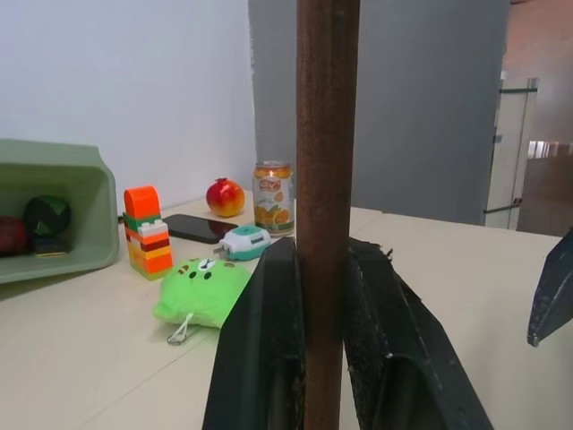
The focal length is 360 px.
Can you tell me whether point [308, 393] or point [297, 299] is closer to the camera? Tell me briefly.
Point [297, 299], I think.
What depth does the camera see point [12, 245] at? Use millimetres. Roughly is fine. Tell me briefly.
Around 475 millimeters.
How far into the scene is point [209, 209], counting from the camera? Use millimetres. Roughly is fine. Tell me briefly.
The camera is 679 millimeters from point [209, 209].
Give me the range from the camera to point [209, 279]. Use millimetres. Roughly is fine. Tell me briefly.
Maybe 338 millimeters.
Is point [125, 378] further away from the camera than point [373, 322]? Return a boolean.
true
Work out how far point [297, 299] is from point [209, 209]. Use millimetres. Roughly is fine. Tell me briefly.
Just about 629 millimeters.
